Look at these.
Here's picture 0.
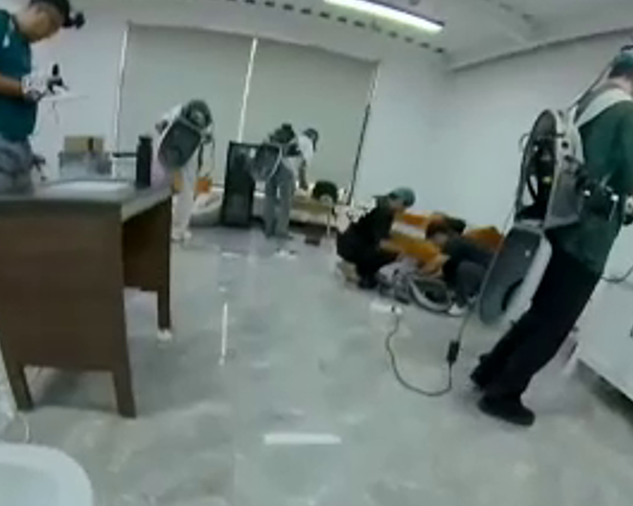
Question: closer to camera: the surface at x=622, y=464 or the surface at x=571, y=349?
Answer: the surface at x=622, y=464

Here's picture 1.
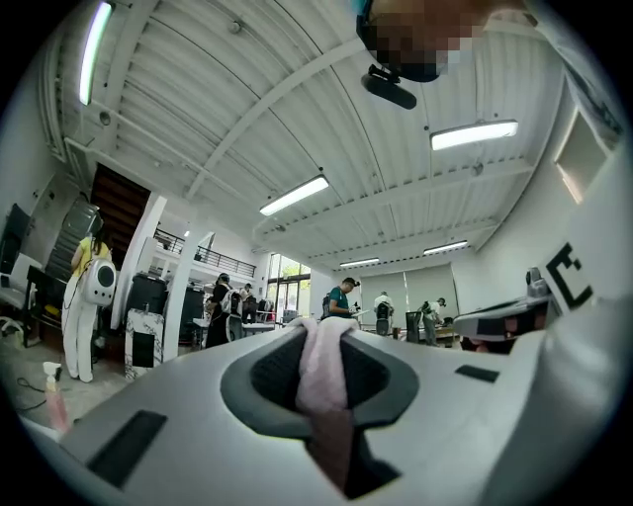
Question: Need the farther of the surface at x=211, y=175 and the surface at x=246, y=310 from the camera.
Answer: the surface at x=246, y=310

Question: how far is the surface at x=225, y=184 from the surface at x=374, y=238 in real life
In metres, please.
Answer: 3.44 metres

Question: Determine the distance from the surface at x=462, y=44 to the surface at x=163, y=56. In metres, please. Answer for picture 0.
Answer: 3.93 metres

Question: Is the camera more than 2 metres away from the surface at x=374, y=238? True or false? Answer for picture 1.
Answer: true

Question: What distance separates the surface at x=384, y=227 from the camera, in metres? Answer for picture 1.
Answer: 3.18 metres

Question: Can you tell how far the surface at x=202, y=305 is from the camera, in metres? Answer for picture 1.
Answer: 2.32 metres

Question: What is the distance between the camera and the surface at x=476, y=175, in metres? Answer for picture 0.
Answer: 4.42 metres

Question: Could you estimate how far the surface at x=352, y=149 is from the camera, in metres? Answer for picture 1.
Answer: 1.58 metres

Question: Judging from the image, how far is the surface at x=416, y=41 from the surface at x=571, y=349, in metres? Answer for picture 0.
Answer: 4.55 metres

